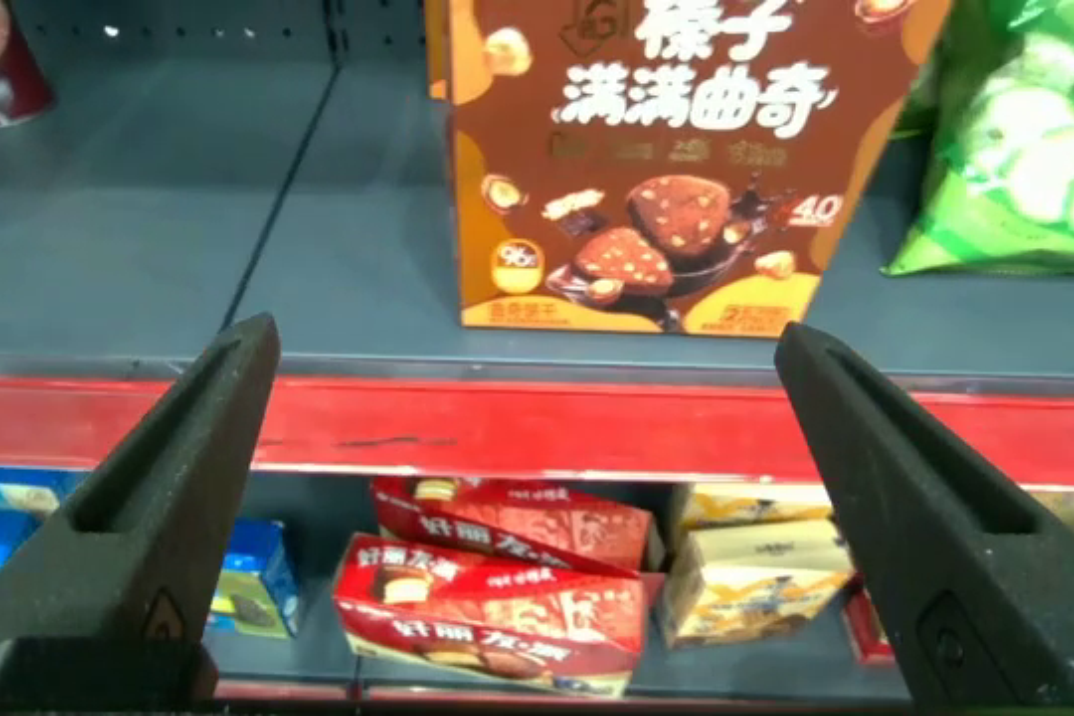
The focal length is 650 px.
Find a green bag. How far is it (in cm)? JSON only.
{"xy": [1027, 138], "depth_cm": 27.2}
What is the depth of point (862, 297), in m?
0.297
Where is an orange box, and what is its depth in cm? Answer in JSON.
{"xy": [669, 148], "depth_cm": 21.8}
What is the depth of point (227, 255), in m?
0.314
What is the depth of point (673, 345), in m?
0.278
